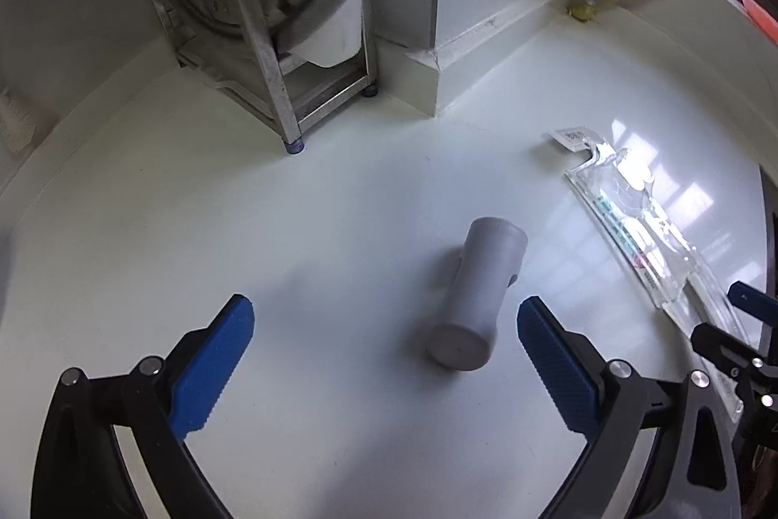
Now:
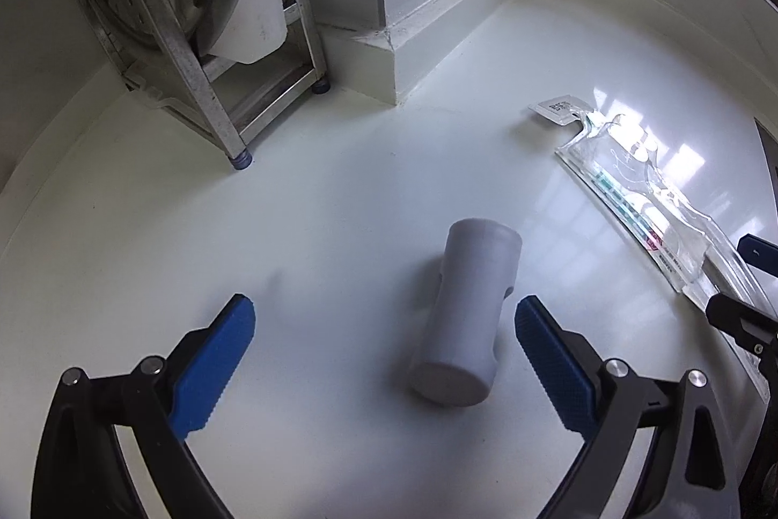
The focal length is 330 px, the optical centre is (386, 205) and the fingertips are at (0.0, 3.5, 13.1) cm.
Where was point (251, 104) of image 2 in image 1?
[310, 98]
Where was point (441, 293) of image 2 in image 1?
[460, 273]
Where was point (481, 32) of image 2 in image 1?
[515, 58]
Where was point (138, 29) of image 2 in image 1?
[209, 14]
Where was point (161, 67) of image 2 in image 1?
[223, 52]
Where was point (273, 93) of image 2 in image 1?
[330, 91]
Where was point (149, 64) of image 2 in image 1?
[212, 46]
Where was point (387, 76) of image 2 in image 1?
[430, 91]
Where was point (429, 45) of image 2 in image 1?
[469, 68]
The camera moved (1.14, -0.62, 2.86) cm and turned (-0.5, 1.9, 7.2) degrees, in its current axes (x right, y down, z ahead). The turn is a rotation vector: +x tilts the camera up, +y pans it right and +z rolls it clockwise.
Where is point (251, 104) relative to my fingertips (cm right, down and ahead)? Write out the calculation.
In image 1: (310, 98)
Lens distortion: too large to triangulate
Depth by eye ≈ 16.3 cm
Right of the camera ≈ -7.3 cm
Down from the camera ≈ -5.5 cm
Offset = (right, down, depth) − fingertips = (-7.3, -5.5, 16.3) − (0.0, 3.5, 13.1) = (-7.3, -9.0, 3.2) cm
Between the fingers? no
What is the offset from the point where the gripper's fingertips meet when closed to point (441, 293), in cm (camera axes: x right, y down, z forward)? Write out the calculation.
In image 1: (460, 273)
Lens distortion: small
Corrected for the turn = (460, 273) rotated by (0.5, -1.9, -7.2) degrees = (456, 260)
Disparity in y = 260 − 293 = -33 px
Pixels from centre = 260 − 205 = 55 px
Depth = (focal length × move down − pixels from centre × move ahead) / disparity = (330 × (-0.62) − 55 × 2.86) / (-33) = (-204.6 − 157.3) / (-33) = -361.9 / (-33) = 11.0 cm
Right of the camera = (x − centre x) × depth / focal length = (441 − 386) × 11.0 / 330 = 1.8 cm
Down from the camera = (y − centre y) × depth / focal length = (293 − 205) × 11.0 / 330 = 2.9 cm
Offset = (right, down, depth) − fingertips = (1.8, 2.9, 11.0) − (0.0, 3.5, 13.1) = (1.8, -0.6, -2.1) cm
Between the fingers? yes
